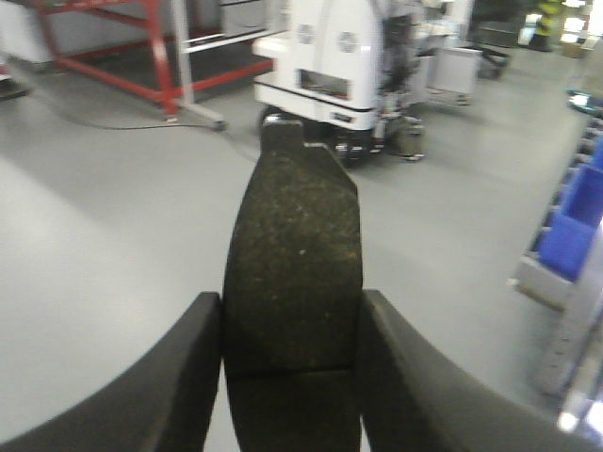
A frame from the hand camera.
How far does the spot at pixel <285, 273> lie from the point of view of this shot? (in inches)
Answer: 4.7
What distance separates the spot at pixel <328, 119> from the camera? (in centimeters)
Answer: 222.0
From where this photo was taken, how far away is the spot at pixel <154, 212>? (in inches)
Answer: 76.6
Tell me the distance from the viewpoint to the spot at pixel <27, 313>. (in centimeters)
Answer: 147.9
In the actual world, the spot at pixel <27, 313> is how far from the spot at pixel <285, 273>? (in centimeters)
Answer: 162.4
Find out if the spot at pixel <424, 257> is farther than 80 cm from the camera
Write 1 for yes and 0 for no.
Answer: 1
